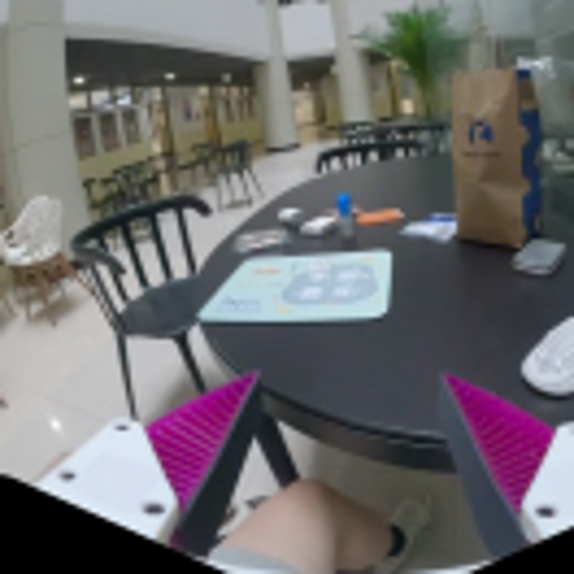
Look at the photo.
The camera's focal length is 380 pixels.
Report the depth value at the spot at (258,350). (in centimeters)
43.5
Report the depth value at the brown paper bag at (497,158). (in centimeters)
48.5
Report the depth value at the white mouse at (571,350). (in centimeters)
26.7
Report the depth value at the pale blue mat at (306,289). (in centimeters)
55.0
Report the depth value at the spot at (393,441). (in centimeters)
27.9
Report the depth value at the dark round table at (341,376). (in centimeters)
36.3
